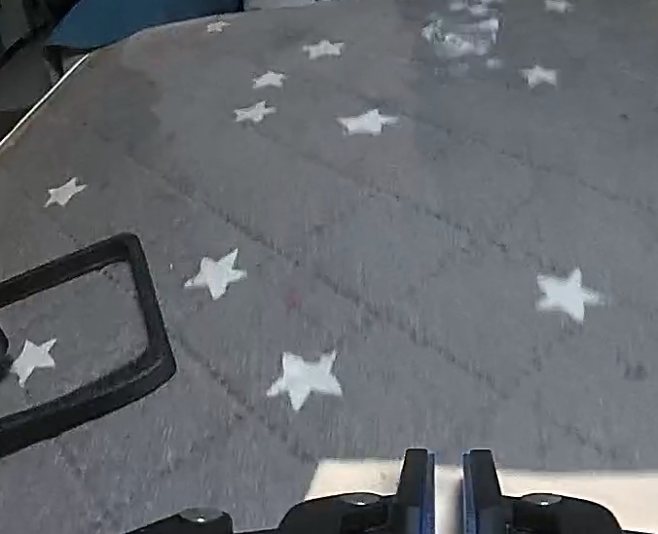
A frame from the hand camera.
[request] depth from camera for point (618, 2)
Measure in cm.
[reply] That's 45.5 centimetres.
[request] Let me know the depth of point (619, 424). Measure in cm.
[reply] Close to 18.0 centimetres.
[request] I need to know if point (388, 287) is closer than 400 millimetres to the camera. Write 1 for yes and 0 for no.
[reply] 1
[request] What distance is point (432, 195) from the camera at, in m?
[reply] Depth: 0.286 metres.
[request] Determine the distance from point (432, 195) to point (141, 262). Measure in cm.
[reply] Looks like 11.7 centimetres.
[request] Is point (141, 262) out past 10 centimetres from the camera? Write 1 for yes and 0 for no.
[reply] 1
